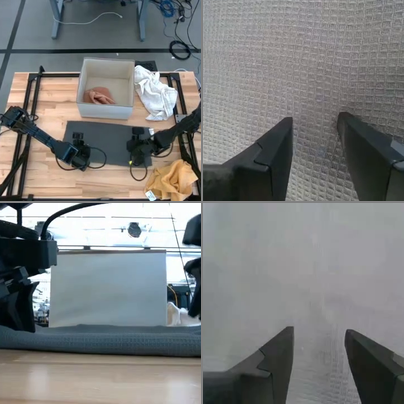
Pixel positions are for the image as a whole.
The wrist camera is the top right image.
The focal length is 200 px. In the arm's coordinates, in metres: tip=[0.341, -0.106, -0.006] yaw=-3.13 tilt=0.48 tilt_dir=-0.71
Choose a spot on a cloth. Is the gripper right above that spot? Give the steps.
Cloth: at (315, 53)
Where the gripper would land: (319, 125)
Error right in the picture ≈ -0.003 m
Error up in the picture ≈ 0.041 m
Picture right, in the arm's axes = (cos(yaw), sin(yaw)) = (cos(-3.13), sin(-3.13)) = (-1.000, -0.012)
Picture up, in the arm's axes = (-sin(yaw), cos(yaw)) = (0.012, -1.000)
Move = error right · picture right + error up · picture up = -0.003 · (-1.000, -0.012) + 0.041 · (0.012, -1.000) = (0.003, -0.041) m
Target = tip + move = (0.341, -0.106) + (0.003, -0.041) = (0.344, -0.147) m
Length of the move = √(0.003² + (-0.041)²) = 0.041 m
Lined up (within 0.02 m)? 0.041 ≥ 0.02, so no
